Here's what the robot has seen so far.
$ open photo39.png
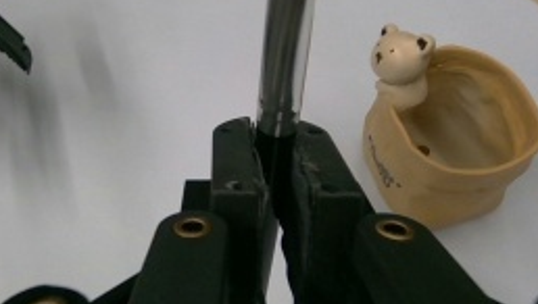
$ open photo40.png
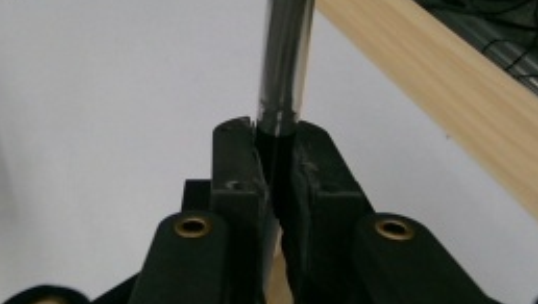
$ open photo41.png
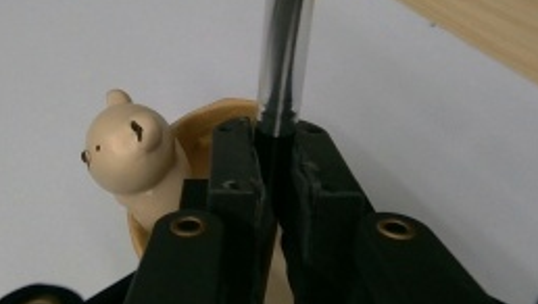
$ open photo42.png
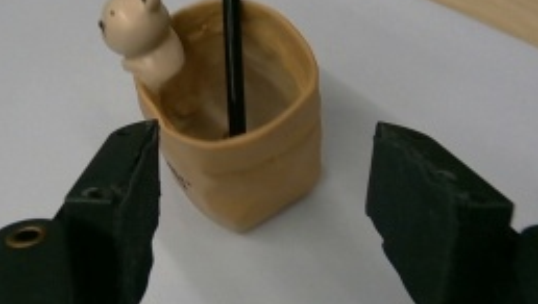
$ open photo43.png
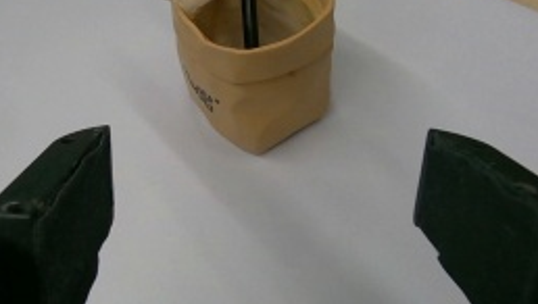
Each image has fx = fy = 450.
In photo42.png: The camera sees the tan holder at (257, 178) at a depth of 7 inches.
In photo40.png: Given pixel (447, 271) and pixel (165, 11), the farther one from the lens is pixel (165, 11).
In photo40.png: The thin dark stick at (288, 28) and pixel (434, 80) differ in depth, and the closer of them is the thin dark stick at (288, 28).
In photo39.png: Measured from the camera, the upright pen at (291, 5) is 3 inches away.
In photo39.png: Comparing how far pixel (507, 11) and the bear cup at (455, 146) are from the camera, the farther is pixel (507, 11).
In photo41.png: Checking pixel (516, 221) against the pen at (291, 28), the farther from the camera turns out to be pixel (516, 221).
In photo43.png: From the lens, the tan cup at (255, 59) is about 7 inches away.
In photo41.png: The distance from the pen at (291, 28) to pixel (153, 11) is 9 inches.
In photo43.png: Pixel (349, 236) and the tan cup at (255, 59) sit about 4 inches from each other.
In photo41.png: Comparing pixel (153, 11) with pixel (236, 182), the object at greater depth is pixel (153, 11).
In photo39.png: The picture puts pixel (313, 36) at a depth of 14 inches.
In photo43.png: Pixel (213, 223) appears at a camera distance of 9 inches.
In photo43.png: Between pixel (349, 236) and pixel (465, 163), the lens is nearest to pixel (465, 163).
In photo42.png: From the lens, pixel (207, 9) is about 7 inches away.
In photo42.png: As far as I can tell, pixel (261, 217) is 8 inches from the camera.
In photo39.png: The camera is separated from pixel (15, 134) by 14 inches.
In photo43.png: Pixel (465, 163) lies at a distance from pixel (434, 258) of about 5 inches.
